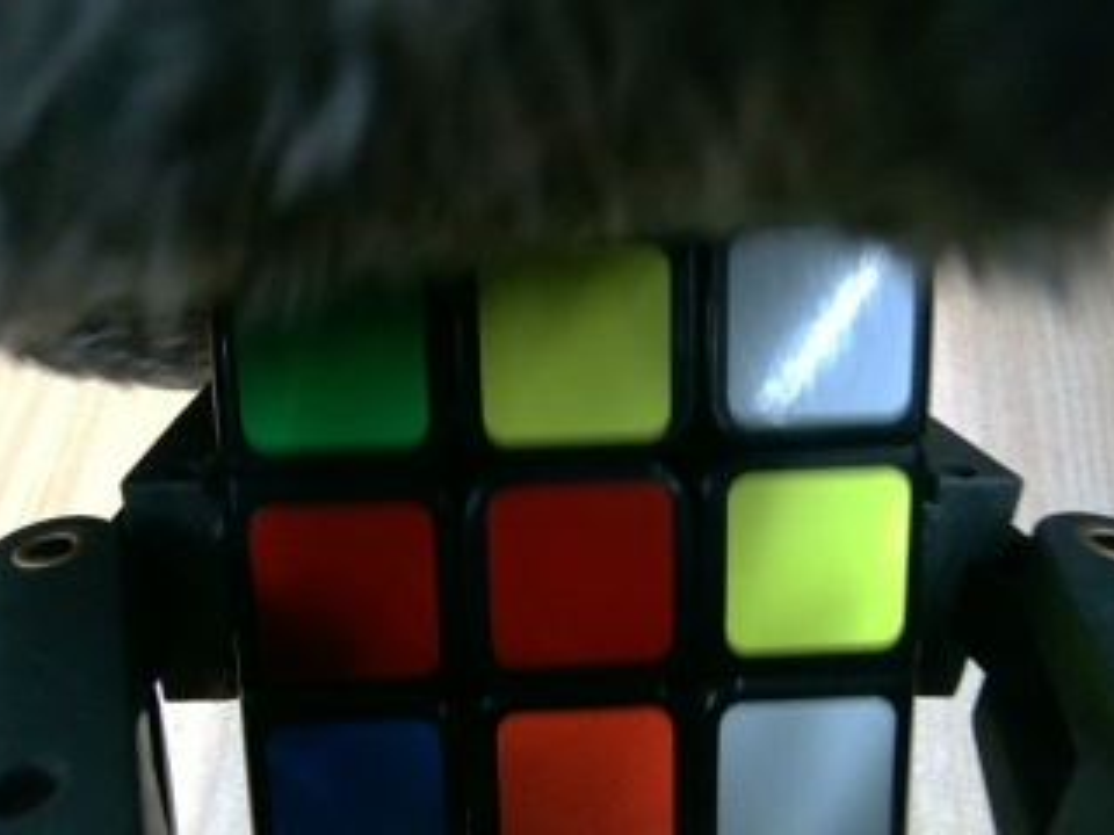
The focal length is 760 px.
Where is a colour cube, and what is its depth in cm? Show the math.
Location: (576, 460)
Edges: (234, 532), (917, 532)
Size in the image = 917 - 234 = 683 px
Physical size ~ 6.2 cm
Depth = focal length * physical size / size in the image = 760 * 6.2 / 683 = 6.9 cm
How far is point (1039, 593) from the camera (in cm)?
6.5
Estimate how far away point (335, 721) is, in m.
0.072
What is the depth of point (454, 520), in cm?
6.8
